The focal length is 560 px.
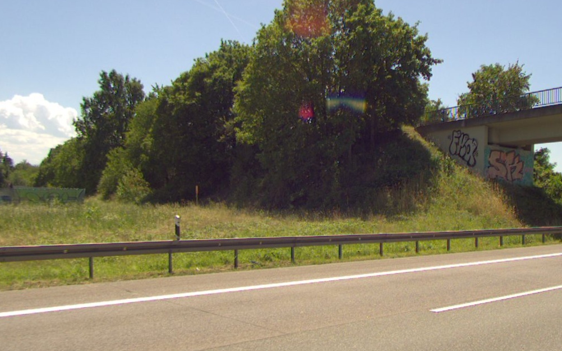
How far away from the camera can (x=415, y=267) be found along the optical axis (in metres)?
14.0

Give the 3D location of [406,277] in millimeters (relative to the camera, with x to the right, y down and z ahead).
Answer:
(2728, 2132, 11883)

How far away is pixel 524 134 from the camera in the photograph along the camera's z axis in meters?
37.3

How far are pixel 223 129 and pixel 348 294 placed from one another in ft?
149

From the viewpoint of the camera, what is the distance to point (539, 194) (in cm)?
3798

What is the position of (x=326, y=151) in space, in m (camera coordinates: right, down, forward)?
(3.07, -1.51, 37.37)

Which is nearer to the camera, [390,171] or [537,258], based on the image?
[537,258]

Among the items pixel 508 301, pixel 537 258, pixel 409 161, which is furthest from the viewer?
pixel 409 161

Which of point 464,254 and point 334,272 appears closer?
point 334,272

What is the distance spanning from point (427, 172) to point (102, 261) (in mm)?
24791

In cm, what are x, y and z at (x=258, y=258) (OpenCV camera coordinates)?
(-64, 229, 1594)

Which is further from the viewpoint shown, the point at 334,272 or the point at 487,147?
the point at 487,147

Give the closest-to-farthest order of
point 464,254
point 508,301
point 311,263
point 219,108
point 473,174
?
point 508,301, point 311,263, point 464,254, point 473,174, point 219,108

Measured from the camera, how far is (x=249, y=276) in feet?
40.5

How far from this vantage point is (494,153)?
1508 inches

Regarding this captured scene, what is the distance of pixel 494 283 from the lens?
35.5 ft

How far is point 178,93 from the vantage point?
55718 millimetres

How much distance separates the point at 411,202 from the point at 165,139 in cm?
3433

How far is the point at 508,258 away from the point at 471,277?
539 cm

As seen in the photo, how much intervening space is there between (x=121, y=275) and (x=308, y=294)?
512cm

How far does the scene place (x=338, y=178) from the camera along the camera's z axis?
38913 millimetres

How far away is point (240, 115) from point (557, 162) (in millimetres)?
29512

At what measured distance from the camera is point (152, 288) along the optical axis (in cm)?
1051
